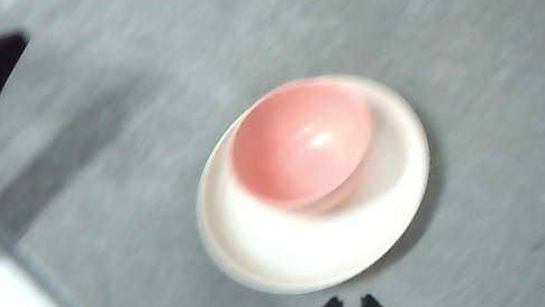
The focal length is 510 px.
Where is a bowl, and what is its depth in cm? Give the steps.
Pixel: (301, 140)
Edges: (279, 205), (321, 78)
Apparent span = sqrt((321 - 279)^2 + (205 - 78)^2) = 134 px
Actual span: about 11.5 cm
Depth = focal length * actual span / apparent span = 510 * 11.5 / 134 = 43.8 cm
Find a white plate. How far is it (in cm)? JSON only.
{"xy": [276, 250], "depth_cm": 43.0}
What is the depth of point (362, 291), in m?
0.400
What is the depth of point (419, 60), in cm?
49.9
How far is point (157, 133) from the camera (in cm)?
53.4
